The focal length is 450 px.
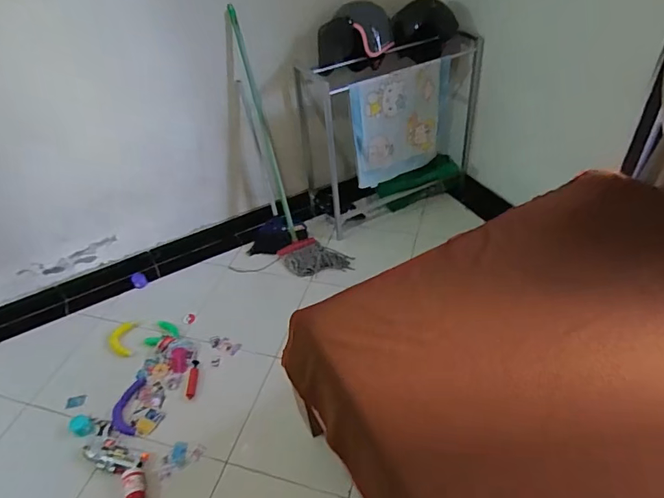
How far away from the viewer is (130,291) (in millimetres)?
2033

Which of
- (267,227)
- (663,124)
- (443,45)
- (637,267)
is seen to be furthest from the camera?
(267,227)

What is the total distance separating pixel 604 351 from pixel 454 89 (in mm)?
1454

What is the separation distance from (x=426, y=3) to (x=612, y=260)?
1212 mm

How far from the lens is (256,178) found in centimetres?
208.2

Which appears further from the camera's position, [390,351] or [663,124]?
[663,124]

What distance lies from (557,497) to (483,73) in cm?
165.3

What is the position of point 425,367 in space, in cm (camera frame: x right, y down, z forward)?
(20.8, 26.3, 100.2)

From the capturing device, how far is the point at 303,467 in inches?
54.79

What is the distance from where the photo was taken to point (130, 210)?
199.6 cm

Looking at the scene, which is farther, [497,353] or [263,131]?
[263,131]

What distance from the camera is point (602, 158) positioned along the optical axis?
1.578m

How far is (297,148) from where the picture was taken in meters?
2.100

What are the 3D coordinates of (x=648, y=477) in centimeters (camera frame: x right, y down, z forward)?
(55.6, 40.1, 78.7)

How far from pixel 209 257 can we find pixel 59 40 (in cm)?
103.2

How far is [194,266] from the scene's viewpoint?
7.000 ft

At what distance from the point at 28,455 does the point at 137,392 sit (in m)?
0.383

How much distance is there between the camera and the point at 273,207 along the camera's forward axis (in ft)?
6.766

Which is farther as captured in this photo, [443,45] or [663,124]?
[443,45]

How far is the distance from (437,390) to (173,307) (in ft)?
4.301

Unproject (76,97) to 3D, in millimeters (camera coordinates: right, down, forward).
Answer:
(-952, -566, 1710)

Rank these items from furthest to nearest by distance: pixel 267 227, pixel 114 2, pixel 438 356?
pixel 267 227, pixel 114 2, pixel 438 356

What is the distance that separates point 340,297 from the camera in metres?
1.234
